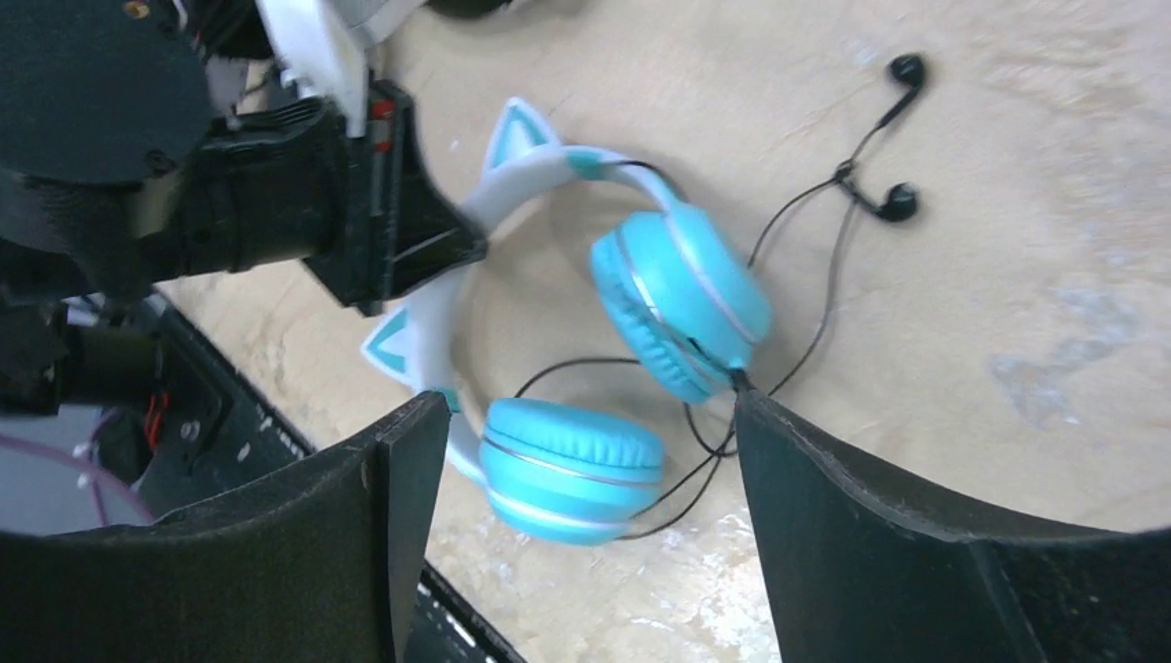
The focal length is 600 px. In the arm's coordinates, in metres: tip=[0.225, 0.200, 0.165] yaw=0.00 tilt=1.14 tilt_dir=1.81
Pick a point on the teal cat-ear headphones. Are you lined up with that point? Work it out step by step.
Teal cat-ear headphones: at (562, 462)
Where the gripper would land, going straight down: (742, 427)
Gap right in the image: about -0.056 m
Gap up in the image: about -0.016 m
Image right, in the arm's axes = (cos(yaw), sin(yaw)) = (cos(0.00), sin(0.00)) = (1.000, 0.000)
Image up, in the arm's axes = (-sin(yaw), cos(yaw)) = (0.000, 1.000)
Move = gap right * image right + gap up * image up = -0.056 * (1.000, 0.000) + (-0.016) * (0.000, 1.000) = (-0.056, -0.016) m
Target = tip + move = (0.225, 0.200) + (-0.056, -0.016) = (0.169, 0.184) m
Distance to move = sqrt((-0.056)^2 + (-0.016)^2) = 0.058 m
Lined up (within 0.02 m)? 0.058 >= 0.02, so no
